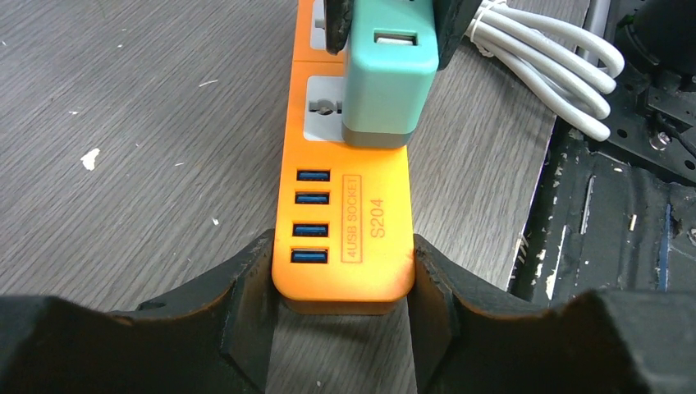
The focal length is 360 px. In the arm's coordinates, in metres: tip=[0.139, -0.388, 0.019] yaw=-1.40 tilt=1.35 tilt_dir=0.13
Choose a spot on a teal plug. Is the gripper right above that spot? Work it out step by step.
Teal plug: pixel (392, 59)
Going straight down, the gripper lands at: (341, 241)
Gap right in the image: about 0.005 m
Gap up in the image: about 0.027 m
Image right, in the arm's axes = (cos(yaw), sin(yaw)) = (cos(-1.40), sin(-1.40)) = (0.170, -0.985)
Image up, in the arm's axes = (-sin(yaw), cos(yaw)) = (0.985, 0.170)
Move = gap right * image right + gap up * image up = 0.005 * (0.170, -0.985) + 0.027 * (0.985, 0.170) = (0.027, 0.000) m
New position = tip + move = (0.139, -0.388) + (0.027, 0.000) = (0.166, -0.388) m
Distance to move = sqrt(0.027^2 + 0.000^2) = 0.027 m
Lined up (within 0.02 m)? 0.027 >= 0.02, so no
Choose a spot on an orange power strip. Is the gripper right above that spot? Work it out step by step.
Orange power strip: pixel (344, 268)
Going straight down, the gripper lands at: (341, 241)
Gap right in the image: about -0.002 m
Gap up in the image: about -0.019 m
Image right, in the arm's axes = (cos(yaw), sin(yaw)) = (cos(-1.40), sin(-1.40)) = (0.170, -0.985)
Image up, in the arm's axes = (-sin(yaw), cos(yaw)) = (0.985, 0.170)
Move = gap right * image right + gap up * image up = -0.002 * (0.170, -0.985) + (-0.019) * (0.985, 0.170) = (-0.019, -0.001) m
New position = tip + move = (0.139, -0.388) + (-0.019, -0.001) = (0.120, -0.389) m
Distance to move = sqrt((-0.019)^2 + (-0.001)^2) = 0.019 m
Lined up (within 0.02 m)? 0.019 < 0.02, so yes
